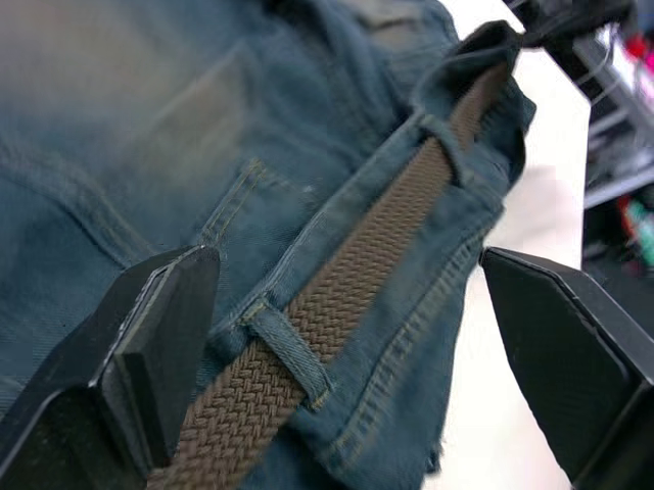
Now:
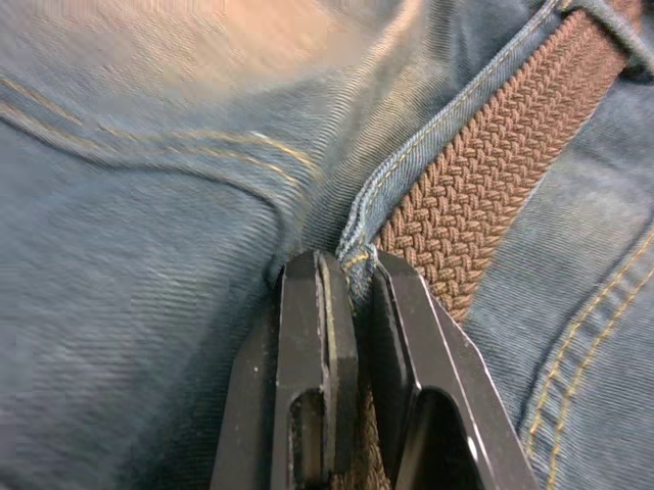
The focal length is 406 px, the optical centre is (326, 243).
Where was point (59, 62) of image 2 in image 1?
out of view
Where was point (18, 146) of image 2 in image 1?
out of view
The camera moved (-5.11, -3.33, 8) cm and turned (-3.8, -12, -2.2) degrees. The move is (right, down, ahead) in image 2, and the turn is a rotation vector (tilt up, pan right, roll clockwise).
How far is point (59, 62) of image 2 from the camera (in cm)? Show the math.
In image 1: out of view, so can't triangulate
Depth ≈ 10.6 cm
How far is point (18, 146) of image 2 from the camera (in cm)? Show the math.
In image 1: out of view, so can't triangulate
Depth ≈ 9.0 cm
